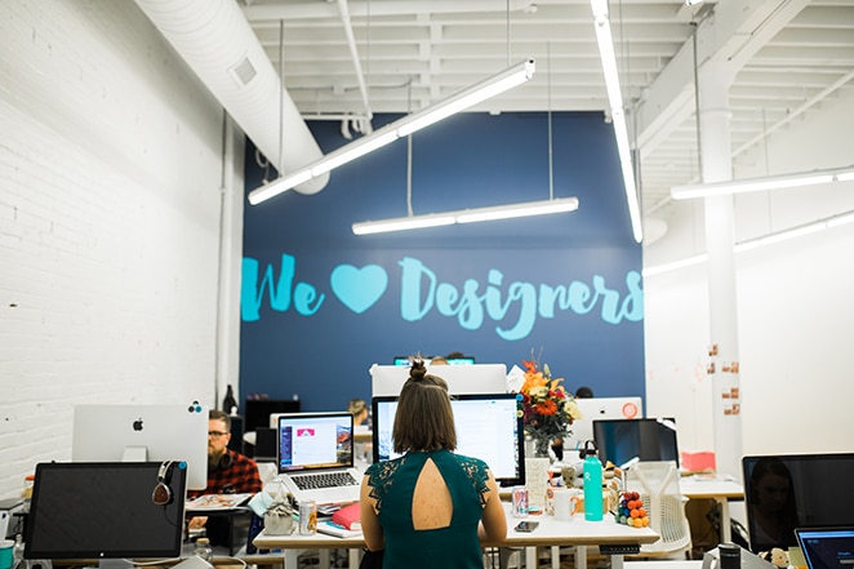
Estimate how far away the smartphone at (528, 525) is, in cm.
286.7
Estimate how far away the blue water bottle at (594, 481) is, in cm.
298.6
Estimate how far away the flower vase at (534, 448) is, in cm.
360.4
